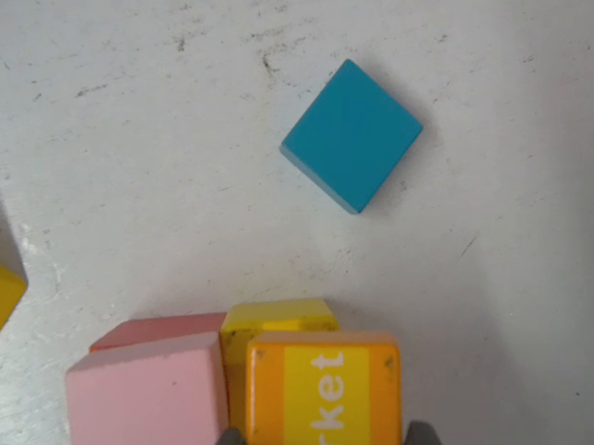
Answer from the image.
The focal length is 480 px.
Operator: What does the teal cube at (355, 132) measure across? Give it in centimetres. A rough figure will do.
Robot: 3
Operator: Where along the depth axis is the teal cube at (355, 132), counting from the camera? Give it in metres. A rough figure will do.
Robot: 0.13
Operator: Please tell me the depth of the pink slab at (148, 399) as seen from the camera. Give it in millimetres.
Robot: 97
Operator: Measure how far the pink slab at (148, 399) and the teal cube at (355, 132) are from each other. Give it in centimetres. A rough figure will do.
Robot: 8
